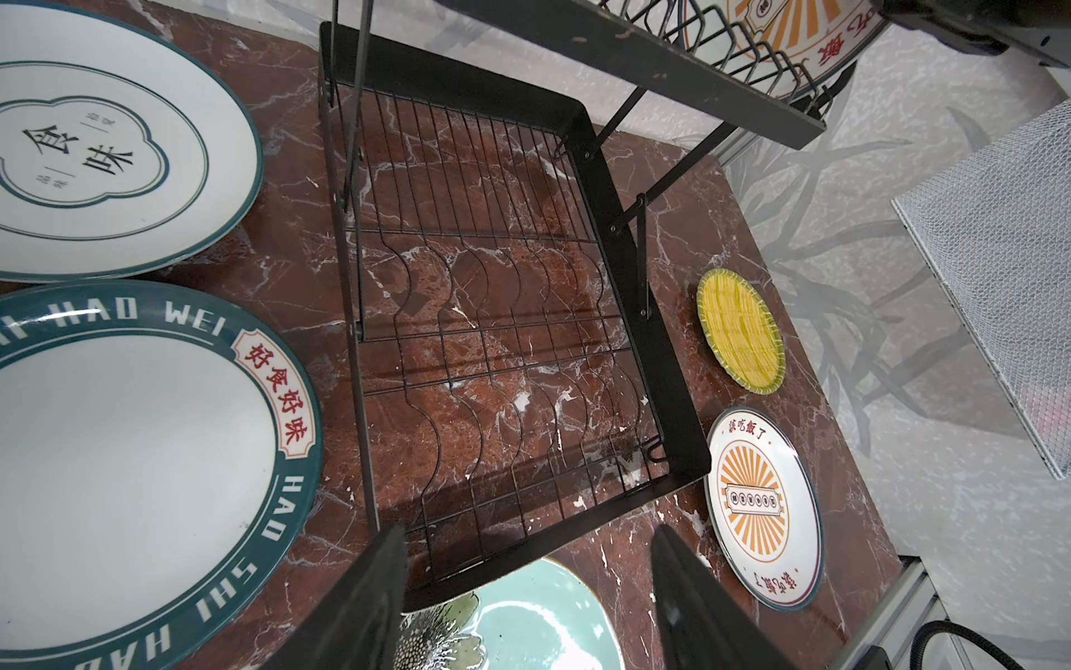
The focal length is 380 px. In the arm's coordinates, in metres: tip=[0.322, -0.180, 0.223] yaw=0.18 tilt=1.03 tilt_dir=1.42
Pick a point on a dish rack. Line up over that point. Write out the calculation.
Dish rack: pixel (665, 378)
Spot straight below the gripper: (387, 543)
Gap right in the picture ≈ 0.237 m
Gap up in the picture ≈ 0.138 m
Picture right, in the arm's axes = (cos(yaw), sin(yaw)) = (cos(0.18), sin(0.18)) = (0.984, 0.179)
Picture up, in the arm's axes = (-sin(yaw), cos(yaw)) = (-0.179, 0.984)
Move = gap right × picture right + gap up × picture up = 0.237 × (0.984, 0.179) + 0.138 × (-0.179, 0.984) = (0.209, 0.178) m
New position = tip + move = (0.322, -0.180) + (0.209, 0.178) = (0.531, -0.002) m
Distance to move = √(0.209² + 0.178²) = 0.275 m
Lined up before moving (within 0.02 m)? 0.275 ≥ 0.02, so no
